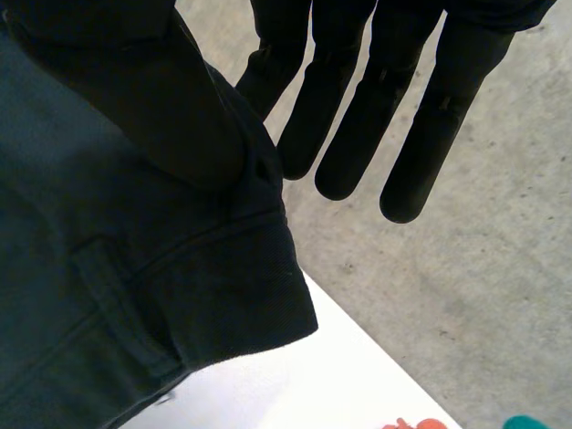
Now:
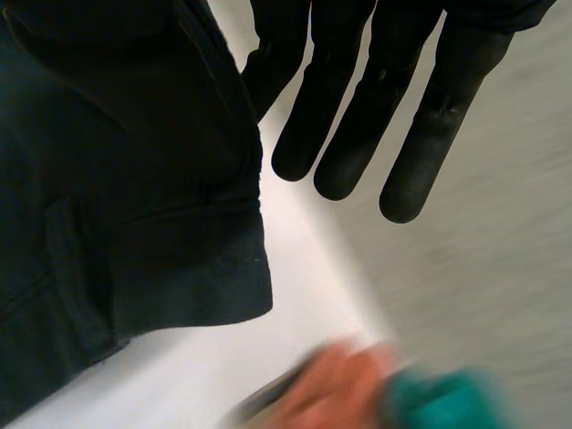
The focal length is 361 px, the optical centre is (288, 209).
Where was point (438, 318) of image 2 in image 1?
[492, 360]
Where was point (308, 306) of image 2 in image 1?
[363, 387]
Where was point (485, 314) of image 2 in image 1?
[535, 342]
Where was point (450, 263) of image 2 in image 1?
[480, 302]
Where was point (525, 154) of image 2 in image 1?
[503, 186]
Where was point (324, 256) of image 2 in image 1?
[363, 333]
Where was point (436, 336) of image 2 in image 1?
[499, 379]
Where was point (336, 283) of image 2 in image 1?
[382, 355]
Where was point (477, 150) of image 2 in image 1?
[460, 195]
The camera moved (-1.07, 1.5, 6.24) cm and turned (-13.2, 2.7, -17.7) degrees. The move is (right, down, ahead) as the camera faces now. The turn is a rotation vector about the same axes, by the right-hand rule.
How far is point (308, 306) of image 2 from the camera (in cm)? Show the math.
Same point in image 1: (363, 387)
Lens distortion: small
Corrected for the turn = (363, 387) rotated by (13.2, -2.7, 17.7) degrees = (300, 303)
Parallax in x = 300 − 308 = -8 px, too small to triangulate
Estimated depth ≈ 53.9 cm
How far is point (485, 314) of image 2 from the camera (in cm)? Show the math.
Same point in image 1: (535, 342)
Lens distortion: small
Corrected for the turn = (535, 342) rotated by (13.2, -2.7, 17.7) degrees = (460, 311)
Parallax in x = 460 − 485 = -25 px
Pixels from centre = 460 − 288 = 172 px
Depth = (focal length × move right − pixels from centre × move ahead) ÷ parallax = (361 × (-1.07) − 172 × 6.24) ÷ (-25) = (-386.27 − 1073.28) ÷ (-25) = -1459.55 ÷ (-25) = 58.4 cm
